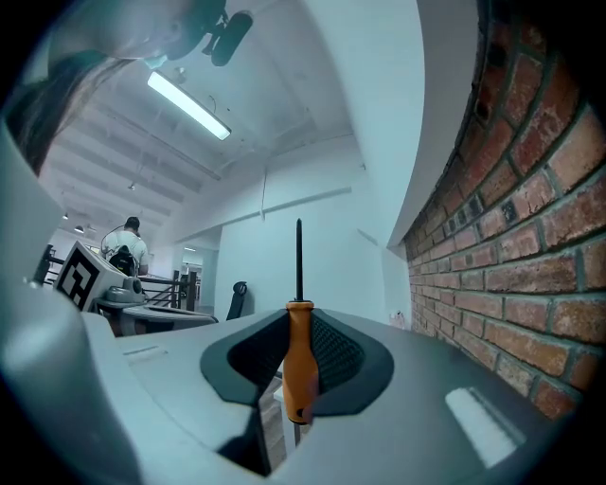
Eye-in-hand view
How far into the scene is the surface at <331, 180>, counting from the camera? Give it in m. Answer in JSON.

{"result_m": 1.61}

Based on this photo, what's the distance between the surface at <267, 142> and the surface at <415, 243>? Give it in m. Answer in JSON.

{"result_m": 2.53}

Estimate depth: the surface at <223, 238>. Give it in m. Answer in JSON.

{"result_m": 2.37}

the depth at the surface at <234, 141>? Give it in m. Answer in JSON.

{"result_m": 2.14}

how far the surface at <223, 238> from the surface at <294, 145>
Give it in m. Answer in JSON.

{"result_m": 2.00}

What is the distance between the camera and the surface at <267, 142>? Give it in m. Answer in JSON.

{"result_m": 2.13}

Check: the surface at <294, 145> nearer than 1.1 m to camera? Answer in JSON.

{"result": false}

